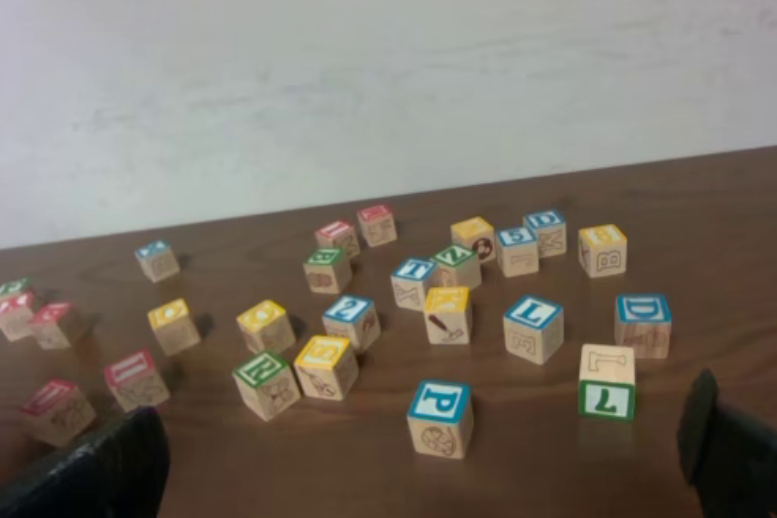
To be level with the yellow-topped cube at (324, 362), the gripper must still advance 205mm.
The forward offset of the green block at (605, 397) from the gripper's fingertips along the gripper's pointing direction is 162mm.
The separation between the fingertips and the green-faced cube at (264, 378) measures 258mm.
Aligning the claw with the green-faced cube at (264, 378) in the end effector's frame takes 101mm left and 131mm down.
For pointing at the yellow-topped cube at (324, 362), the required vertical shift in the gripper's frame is down.
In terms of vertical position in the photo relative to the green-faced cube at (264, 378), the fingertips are further down.
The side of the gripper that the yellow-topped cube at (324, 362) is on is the left.
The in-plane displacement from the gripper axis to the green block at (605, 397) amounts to 104mm right and 116mm down.
